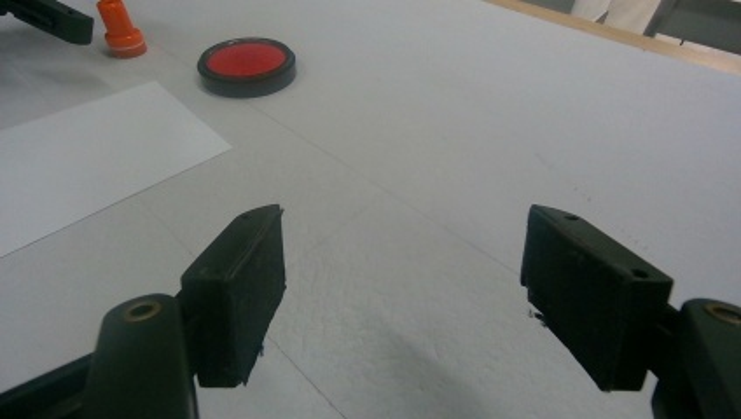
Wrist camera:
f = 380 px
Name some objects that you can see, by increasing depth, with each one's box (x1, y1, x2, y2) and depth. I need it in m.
white paper sheet: [0, 82, 231, 257], 0.203 m
red round button: [197, 38, 295, 98], 0.264 m
orange plastic object: [96, 0, 147, 58], 0.286 m

